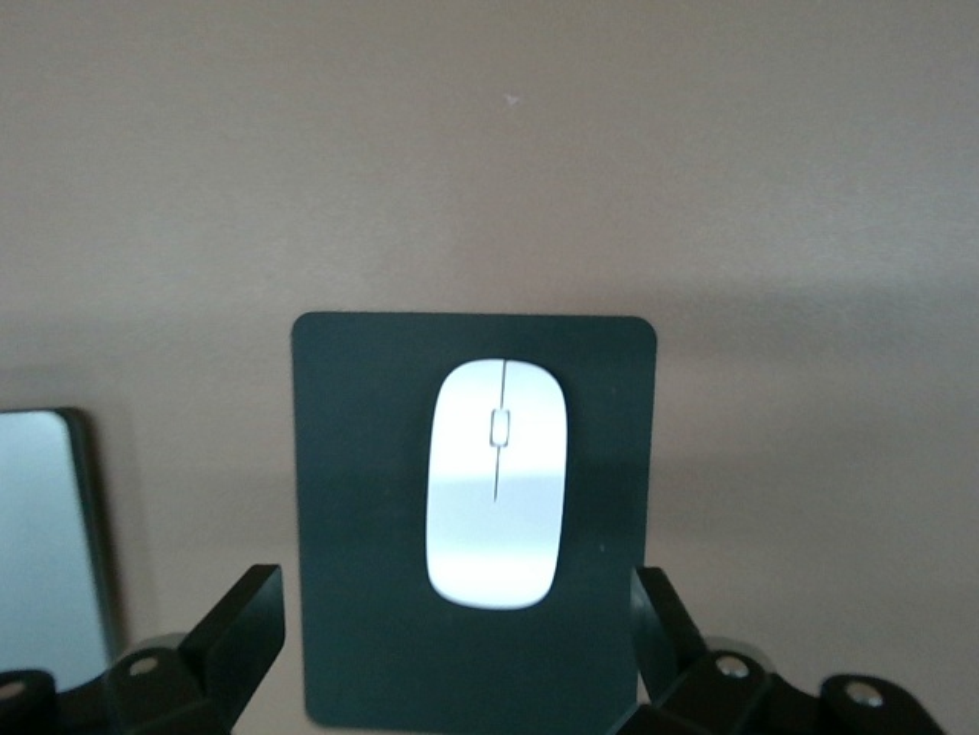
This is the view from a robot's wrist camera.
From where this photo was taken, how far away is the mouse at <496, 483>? About 25.0 cm
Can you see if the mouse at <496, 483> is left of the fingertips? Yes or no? No
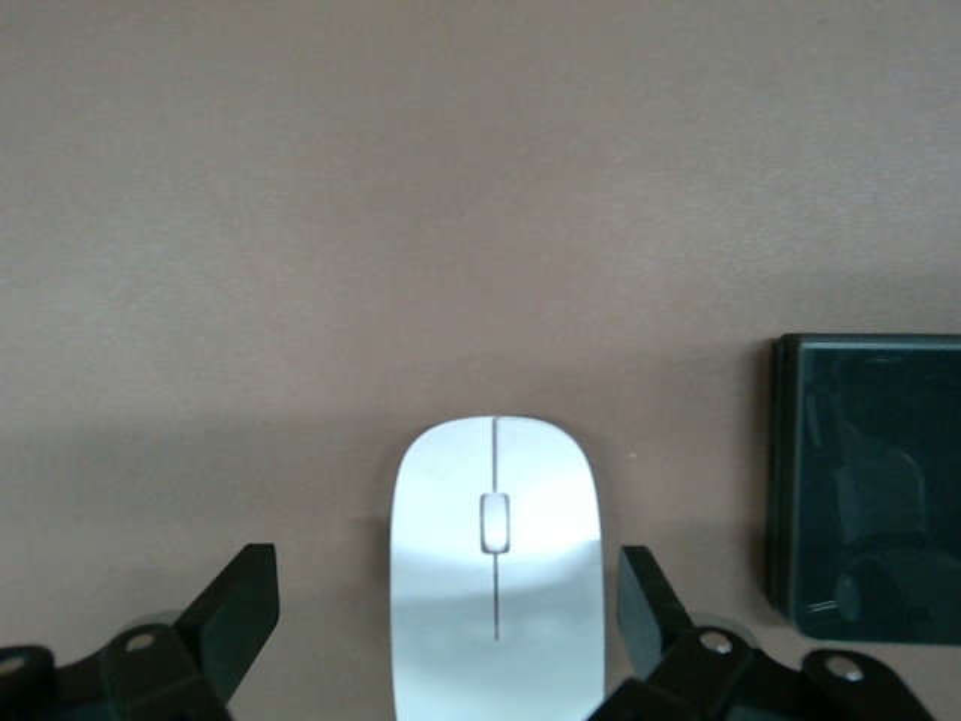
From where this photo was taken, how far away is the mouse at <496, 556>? About 15.3 cm
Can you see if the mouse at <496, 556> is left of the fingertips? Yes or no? No
